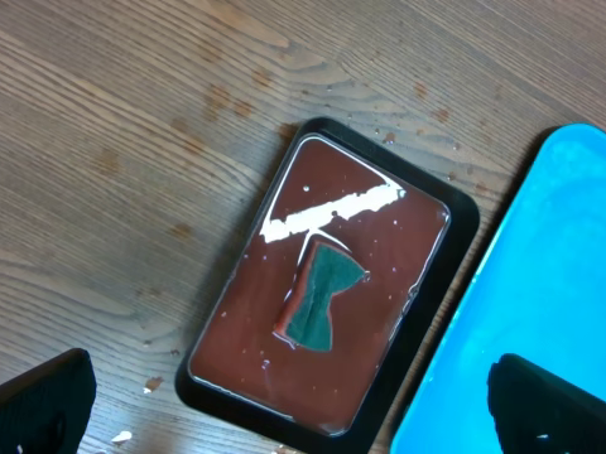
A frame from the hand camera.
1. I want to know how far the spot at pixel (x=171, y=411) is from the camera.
Around 37 centimetres.
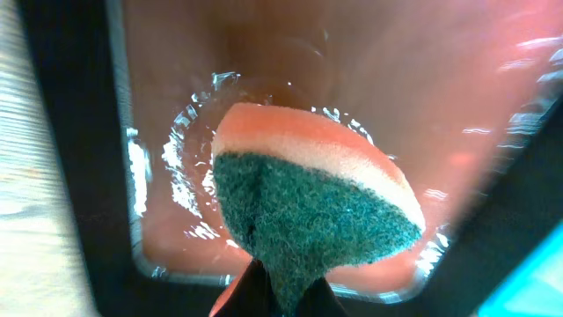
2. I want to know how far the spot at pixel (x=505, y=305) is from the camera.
Around 19 centimetres.
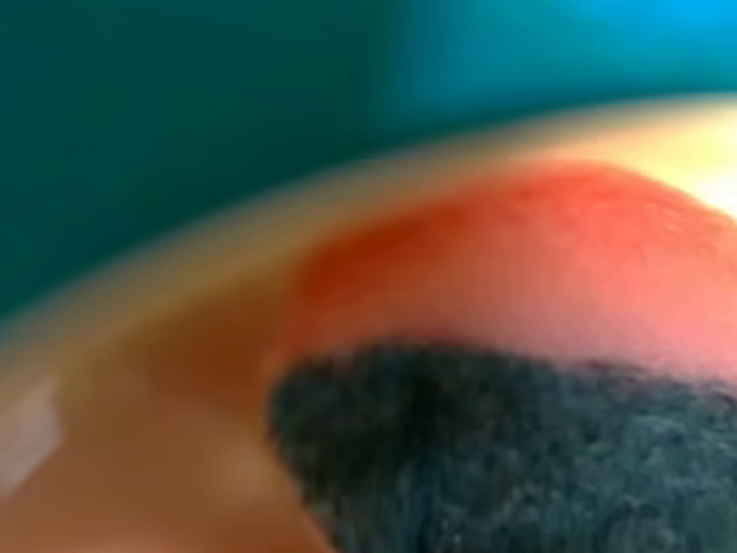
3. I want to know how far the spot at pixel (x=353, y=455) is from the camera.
Around 8 centimetres.
